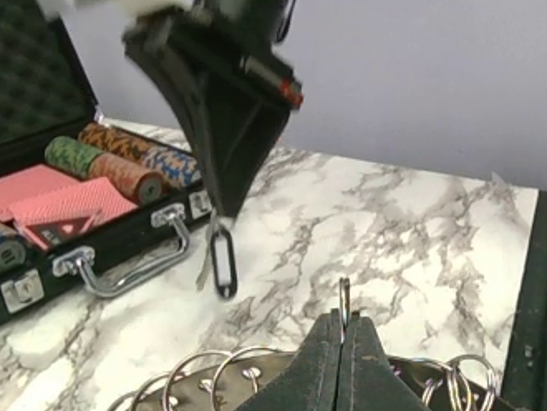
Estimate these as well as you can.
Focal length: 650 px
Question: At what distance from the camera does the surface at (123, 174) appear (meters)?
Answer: 0.644 m.

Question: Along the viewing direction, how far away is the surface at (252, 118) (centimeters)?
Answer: 43.3 cm.

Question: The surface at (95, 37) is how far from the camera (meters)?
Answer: 0.914 m.

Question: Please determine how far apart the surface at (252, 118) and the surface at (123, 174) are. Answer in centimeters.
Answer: 24.8 cm.

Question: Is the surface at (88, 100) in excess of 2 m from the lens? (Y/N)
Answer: N.

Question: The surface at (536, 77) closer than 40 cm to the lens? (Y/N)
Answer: N.

